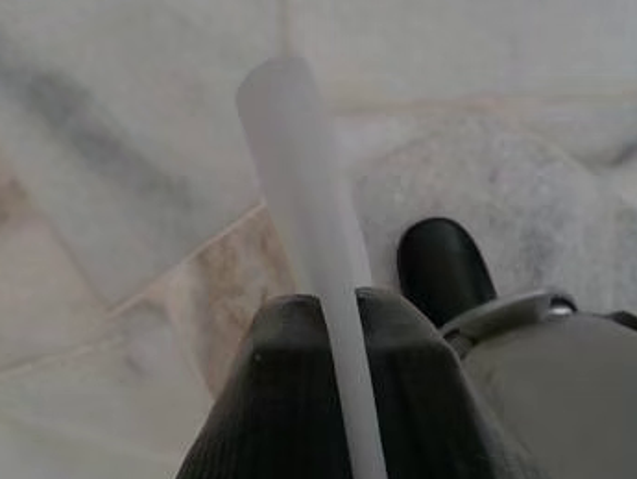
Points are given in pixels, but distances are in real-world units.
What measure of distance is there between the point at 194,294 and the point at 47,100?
227mm

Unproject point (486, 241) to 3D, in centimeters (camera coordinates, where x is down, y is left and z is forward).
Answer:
(0.2, -13.9, 63.6)

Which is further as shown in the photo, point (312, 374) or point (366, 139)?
point (366, 139)

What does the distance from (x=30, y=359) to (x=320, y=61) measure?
380 mm

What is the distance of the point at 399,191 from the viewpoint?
64.2 centimetres

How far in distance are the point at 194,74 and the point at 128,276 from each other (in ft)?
0.625

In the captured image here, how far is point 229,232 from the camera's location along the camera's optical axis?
0.656m

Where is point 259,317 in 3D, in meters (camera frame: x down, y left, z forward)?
(0.009, 0.007, 0.087)

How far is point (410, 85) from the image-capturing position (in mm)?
644

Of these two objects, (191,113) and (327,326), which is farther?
(191,113)

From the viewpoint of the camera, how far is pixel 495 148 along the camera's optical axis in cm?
63.8

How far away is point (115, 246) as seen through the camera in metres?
0.669

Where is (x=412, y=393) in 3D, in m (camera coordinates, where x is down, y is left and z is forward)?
(0.014, -0.008, 0.068)

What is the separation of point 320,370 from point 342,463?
11mm

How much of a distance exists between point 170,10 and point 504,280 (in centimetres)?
37.5

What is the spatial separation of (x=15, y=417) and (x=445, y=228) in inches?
17.00

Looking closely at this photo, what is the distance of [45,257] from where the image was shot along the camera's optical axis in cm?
67.6

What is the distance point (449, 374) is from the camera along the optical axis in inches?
2.78

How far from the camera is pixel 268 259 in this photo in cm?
65.2

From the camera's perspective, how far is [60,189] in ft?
2.214
